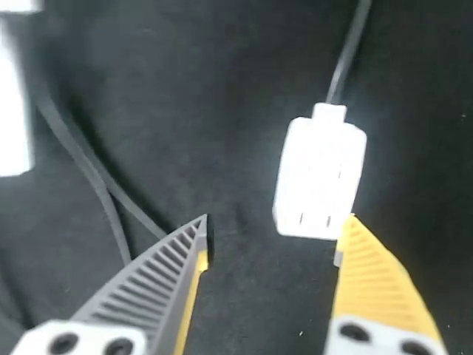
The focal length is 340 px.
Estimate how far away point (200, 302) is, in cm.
18.6
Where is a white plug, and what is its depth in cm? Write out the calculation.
Location: (322, 157)
Edges: (309, 237), (331, 104)
Apparent span = √((331 − 309)² + (237 − 104)²) = 135 px
True span ≈ 5.3 cm
Distance = focal length × true span / apparent span = 340 × 5.3 / 135 = 13.3 cm
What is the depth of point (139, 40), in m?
0.14
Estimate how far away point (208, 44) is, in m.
0.14
